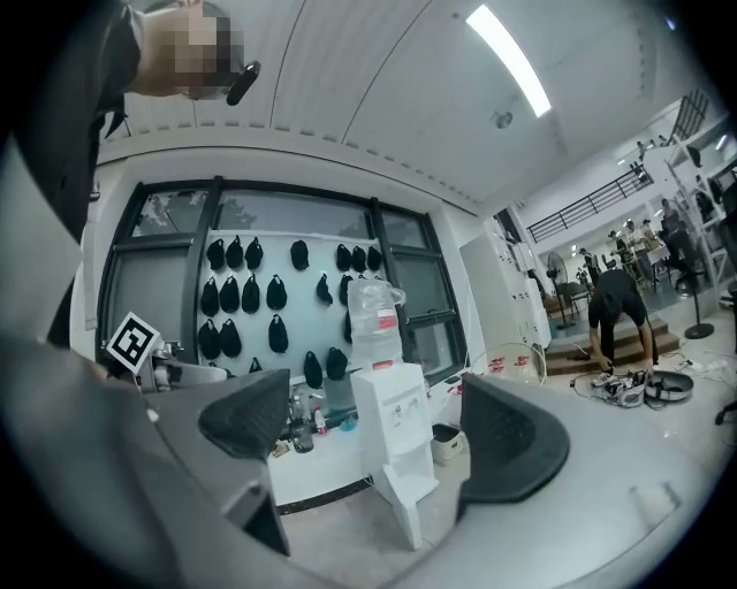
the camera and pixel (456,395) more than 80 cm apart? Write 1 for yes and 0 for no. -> 1
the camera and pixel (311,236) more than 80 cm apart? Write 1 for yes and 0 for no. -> 1
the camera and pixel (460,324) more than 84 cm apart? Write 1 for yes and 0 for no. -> 1
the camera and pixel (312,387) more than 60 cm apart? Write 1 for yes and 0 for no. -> 1
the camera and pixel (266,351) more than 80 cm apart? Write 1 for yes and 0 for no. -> 1
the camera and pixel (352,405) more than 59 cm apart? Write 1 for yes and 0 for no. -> 1
